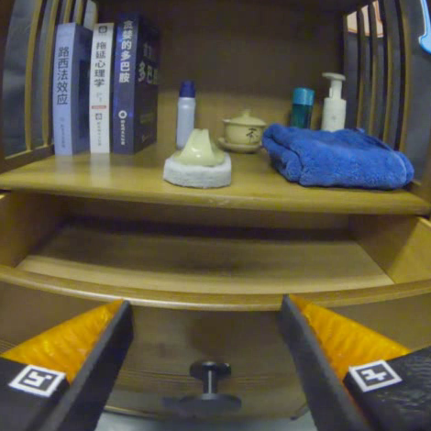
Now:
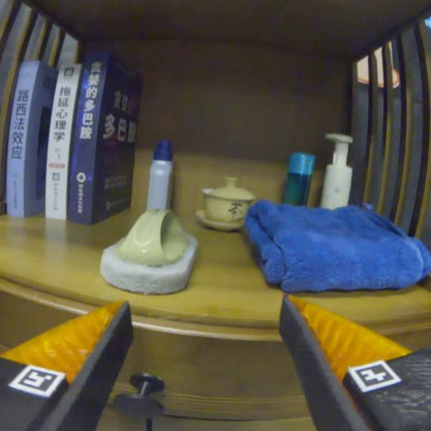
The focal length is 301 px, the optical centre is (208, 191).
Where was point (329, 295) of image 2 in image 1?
[335, 189]
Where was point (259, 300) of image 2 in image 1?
[287, 190]
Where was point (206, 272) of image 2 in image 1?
[241, 176]
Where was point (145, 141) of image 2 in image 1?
[167, 84]
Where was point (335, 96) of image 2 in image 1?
[328, 43]
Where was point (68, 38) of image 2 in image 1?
[89, 2]
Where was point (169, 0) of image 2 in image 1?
out of view
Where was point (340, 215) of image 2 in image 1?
[338, 135]
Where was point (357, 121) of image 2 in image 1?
[348, 63]
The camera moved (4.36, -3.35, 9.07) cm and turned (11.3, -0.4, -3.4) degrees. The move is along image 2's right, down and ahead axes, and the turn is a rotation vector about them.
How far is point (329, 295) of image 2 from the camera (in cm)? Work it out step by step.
Same point in image 1: (335, 189)
Lens distortion: too large to triangulate
Estimated depth ≈ 23.0 cm
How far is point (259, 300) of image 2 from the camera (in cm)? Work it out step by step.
Same point in image 1: (287, 190)
Lens distortion: too large to triangulate
Estimated depth ≈ 22.1 cm
